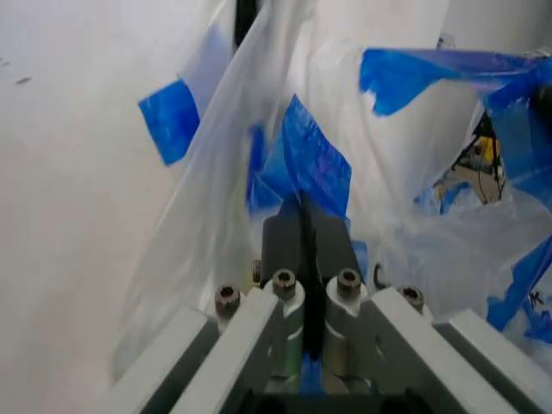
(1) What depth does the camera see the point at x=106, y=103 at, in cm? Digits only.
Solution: 33.0
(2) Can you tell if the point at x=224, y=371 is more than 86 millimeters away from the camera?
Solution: no
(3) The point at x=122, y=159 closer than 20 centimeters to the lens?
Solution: no
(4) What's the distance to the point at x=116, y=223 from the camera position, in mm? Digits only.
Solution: 375
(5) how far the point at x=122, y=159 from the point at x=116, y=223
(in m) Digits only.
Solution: 0.068
